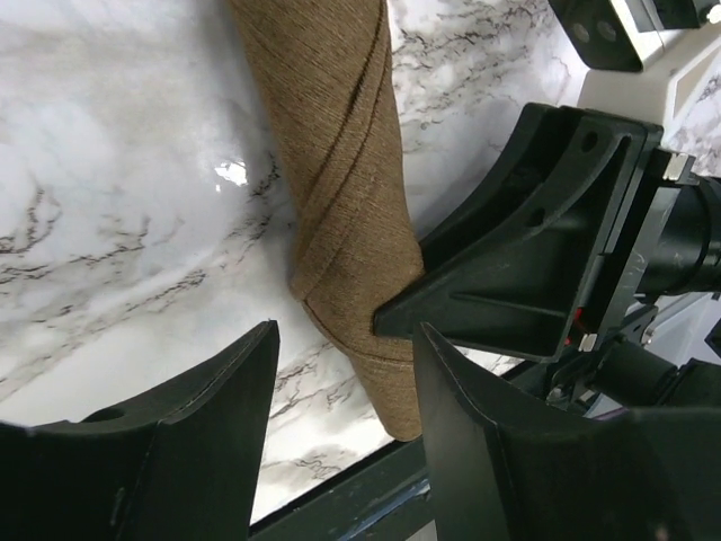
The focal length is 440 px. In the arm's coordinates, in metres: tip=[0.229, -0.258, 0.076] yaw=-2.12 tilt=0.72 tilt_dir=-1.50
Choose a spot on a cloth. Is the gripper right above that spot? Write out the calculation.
Cloth: pixel (319, 53)
Where the gripper would land: (291, 286)
Gap right in the image: about 0.007 m
Gap up in the image: about 0.084 m
Image right, in the arm's axes = (cos(yaw), sin(yaw)) = (cos(-2.12), sin(-2.12)) = (-0.522, -0.853)
Image up, in the arm's axes = (-sin(yaw), cos(yaw)) = (0.853, -0.522)
Move = gap right * image right + gap up * image up = 0.007 * (-0.522, -0.853) + 0.084 * (0.853, -0.522) = (0.068, -0.050) m
Goal = tip + move = (0.229, -0.258) + (0.068, -0.050) = (0.297, -0.308) m
Length of the move = sqrt(0.068^2 + (-0.050)^2) = 0.084 m
Lined up (within 0.02 m)? 0.084 >= 0.02, so no
